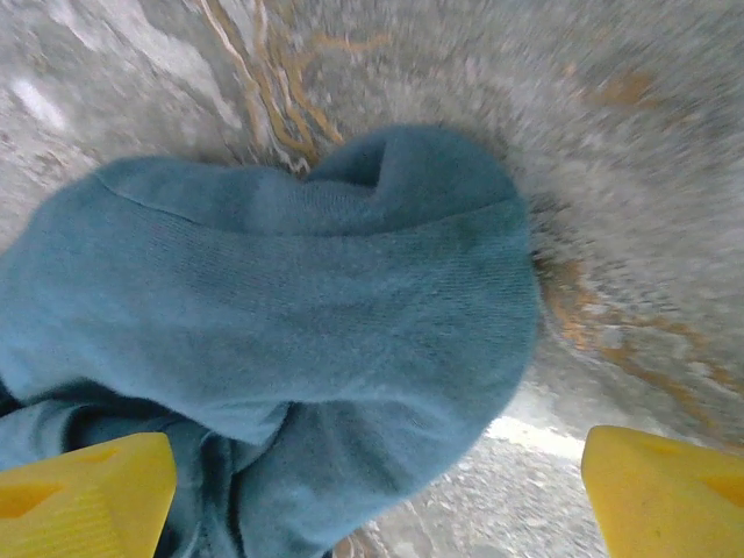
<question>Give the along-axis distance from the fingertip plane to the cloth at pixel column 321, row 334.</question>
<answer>~0.006m.</answer>
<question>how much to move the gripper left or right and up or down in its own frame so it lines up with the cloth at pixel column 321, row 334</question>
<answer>0.011m to the left; 0.025m up.</answer>
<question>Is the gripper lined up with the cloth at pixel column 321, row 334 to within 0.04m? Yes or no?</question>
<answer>Yes.</answer>
